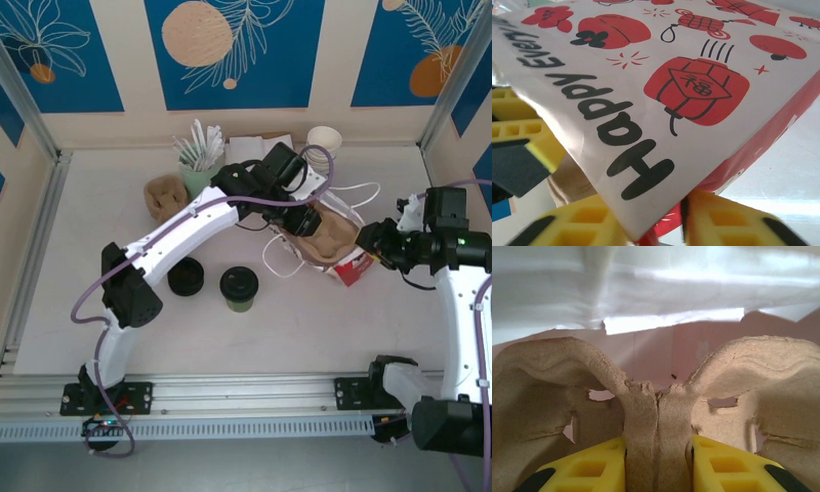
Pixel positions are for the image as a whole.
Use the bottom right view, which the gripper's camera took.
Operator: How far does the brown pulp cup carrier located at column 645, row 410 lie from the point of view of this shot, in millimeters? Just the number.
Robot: 70
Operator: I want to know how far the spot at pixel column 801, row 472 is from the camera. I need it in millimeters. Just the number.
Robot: 116
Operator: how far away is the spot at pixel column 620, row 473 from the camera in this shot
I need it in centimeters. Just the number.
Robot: 6.4
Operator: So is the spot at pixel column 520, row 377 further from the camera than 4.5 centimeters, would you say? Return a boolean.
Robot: true
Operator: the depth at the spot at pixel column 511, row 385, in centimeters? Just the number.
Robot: 9.4
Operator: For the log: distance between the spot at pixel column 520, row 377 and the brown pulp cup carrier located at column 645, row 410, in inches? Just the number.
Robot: 2.5
